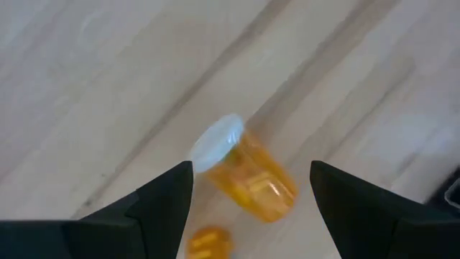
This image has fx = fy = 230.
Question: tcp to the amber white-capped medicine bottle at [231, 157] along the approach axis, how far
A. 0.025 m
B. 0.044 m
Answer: A.

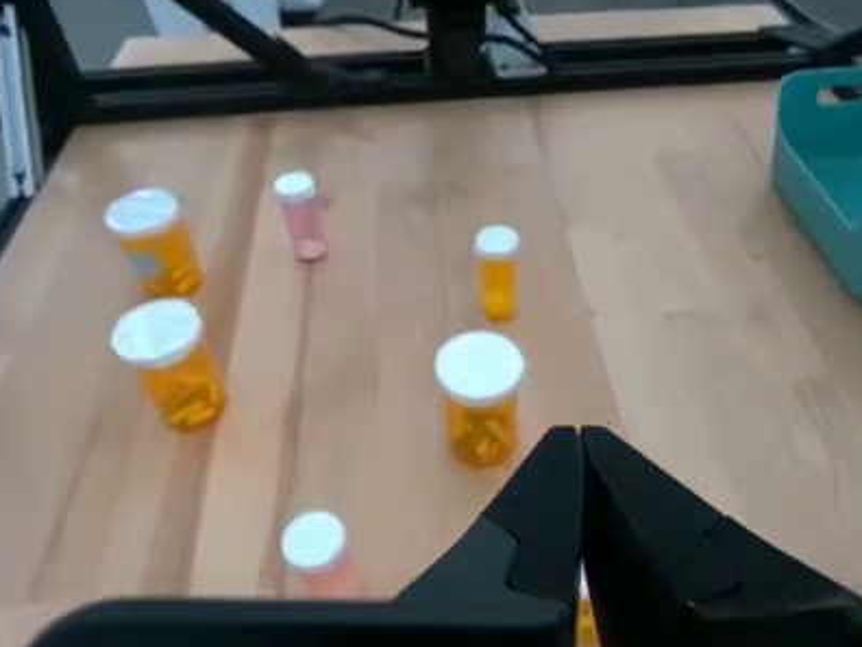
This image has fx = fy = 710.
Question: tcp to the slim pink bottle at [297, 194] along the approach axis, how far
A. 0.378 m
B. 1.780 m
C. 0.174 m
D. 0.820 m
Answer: A.

